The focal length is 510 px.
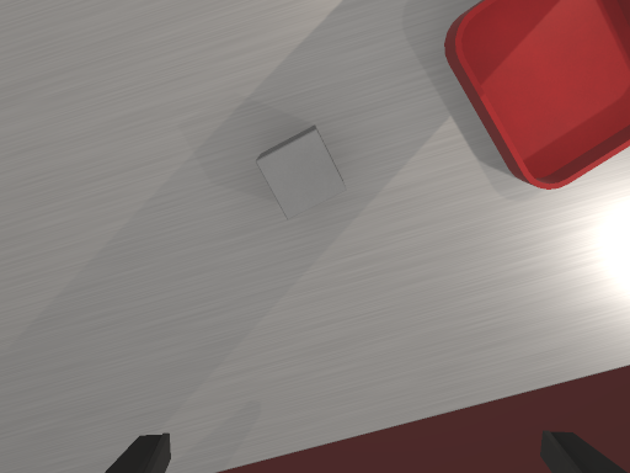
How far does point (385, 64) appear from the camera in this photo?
0.247 metres

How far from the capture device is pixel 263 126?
254 millimetres

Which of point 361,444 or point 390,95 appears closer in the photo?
point 390,95

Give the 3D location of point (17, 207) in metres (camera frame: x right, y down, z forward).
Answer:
(-0.153, -0.015, 0.264)

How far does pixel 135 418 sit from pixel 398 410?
15.3 cm

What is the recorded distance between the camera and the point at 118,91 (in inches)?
9.79

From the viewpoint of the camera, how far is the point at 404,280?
0.278 meters

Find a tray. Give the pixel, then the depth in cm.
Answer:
(546, 81), 24.7 cm

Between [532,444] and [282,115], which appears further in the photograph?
[532,444]

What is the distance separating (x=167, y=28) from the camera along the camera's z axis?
241 mm

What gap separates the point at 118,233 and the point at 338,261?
0.383ft

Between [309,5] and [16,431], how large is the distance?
28.8 cm

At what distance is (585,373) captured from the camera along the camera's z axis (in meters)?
0.295

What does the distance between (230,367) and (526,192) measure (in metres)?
0.186

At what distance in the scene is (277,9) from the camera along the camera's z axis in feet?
0.786

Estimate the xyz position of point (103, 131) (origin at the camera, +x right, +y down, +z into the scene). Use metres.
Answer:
(-0.105, -0.052, 0.254)

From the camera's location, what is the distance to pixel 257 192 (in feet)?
0.864

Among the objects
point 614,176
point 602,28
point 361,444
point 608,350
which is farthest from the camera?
point 361,444
